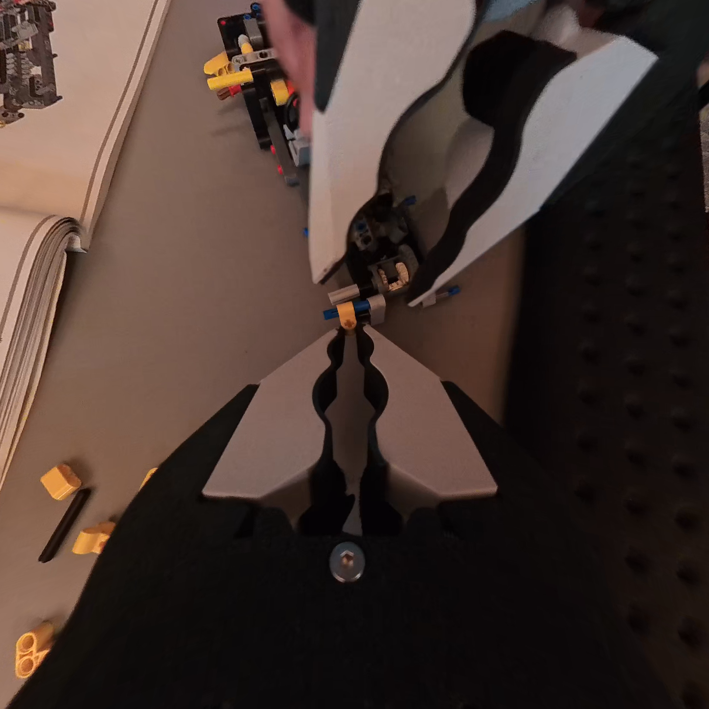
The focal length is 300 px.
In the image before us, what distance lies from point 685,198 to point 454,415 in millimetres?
220

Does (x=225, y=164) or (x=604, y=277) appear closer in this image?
(x=604, y=277)

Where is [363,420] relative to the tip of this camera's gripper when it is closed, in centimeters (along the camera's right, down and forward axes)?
(0.5, 4.9, 0.5)

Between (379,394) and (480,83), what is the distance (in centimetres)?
11.5

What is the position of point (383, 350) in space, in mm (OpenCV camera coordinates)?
(11, -1, 112)

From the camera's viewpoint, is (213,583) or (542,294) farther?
(542,294)

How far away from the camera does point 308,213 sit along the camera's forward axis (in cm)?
18.8

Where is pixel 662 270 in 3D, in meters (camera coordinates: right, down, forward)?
(0.169, -0.046, 0.163)

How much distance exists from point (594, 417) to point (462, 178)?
12.5 cm

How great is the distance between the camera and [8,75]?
0.200 metres

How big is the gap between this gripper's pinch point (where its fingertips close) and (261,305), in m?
0.058

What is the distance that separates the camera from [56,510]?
0.463 ft

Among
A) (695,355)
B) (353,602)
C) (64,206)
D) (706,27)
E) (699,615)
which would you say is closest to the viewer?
(353,602)

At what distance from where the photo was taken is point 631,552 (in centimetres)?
12.7

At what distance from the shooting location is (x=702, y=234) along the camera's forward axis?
0.170 metres

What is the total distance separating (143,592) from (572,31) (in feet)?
0.521

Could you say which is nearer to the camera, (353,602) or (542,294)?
(353,602)

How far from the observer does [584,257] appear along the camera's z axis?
0.538 feet

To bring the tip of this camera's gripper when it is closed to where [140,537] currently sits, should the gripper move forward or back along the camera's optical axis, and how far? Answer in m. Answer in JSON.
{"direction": "back", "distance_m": 0.096}

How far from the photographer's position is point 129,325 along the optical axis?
0.541 feet

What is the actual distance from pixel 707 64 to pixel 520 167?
0.460 m

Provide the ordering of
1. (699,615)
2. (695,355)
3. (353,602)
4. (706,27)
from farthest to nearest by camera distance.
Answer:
1. (695,355)
2. (699,615)
3. (706,27)
4. (353,602)

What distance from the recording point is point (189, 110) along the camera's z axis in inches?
7.99

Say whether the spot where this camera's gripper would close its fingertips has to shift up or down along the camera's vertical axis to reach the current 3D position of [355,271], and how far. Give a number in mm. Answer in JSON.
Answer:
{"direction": "up", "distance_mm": 30}

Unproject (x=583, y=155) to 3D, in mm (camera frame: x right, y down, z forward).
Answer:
(71, -61, 92)

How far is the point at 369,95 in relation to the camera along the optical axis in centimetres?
7.6
